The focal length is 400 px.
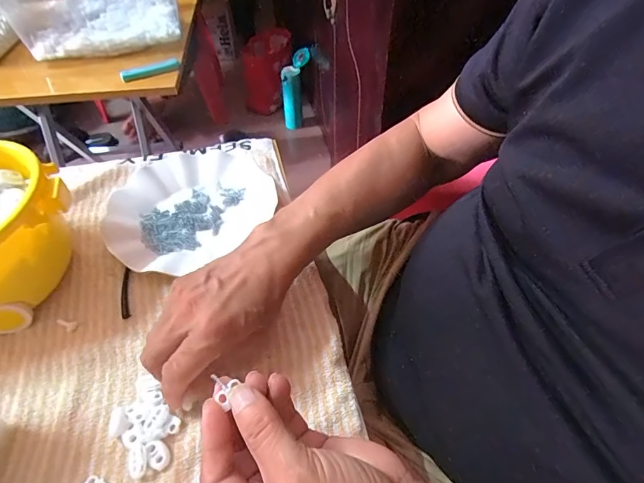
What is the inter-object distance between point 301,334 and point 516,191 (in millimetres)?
211

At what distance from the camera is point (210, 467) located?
219 millimetres

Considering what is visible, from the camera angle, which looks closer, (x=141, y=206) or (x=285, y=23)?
(x=141, y=206)

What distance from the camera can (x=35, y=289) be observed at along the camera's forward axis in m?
0.356

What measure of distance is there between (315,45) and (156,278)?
1175 millimetres

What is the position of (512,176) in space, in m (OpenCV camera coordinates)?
(0.125, -0.043, 0.261)

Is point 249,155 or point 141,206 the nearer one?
point 141,206

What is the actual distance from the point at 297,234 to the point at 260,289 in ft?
0.211

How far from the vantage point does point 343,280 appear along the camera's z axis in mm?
463

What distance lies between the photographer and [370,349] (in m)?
0.424

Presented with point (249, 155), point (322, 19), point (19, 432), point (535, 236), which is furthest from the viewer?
point (322, 19)

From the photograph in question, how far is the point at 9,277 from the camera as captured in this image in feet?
1.077

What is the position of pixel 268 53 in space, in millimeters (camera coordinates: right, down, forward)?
(-200, -702, 1487)

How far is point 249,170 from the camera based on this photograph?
1.591 feet

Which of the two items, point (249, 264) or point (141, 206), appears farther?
point (141, 206)

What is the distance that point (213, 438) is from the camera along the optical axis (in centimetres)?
22.2

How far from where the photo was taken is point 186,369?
0.911ft

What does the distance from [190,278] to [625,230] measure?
0.941 feet

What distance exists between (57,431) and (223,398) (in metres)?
0.169

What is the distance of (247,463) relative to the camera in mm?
243

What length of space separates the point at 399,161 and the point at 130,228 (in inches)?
11.56

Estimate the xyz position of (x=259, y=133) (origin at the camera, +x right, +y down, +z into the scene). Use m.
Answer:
(-0.242, -0.414, 1.526)

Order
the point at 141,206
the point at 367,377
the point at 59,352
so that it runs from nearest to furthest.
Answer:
1. the point at 59,352
2. the point at 367,377
3. the point at 141,206
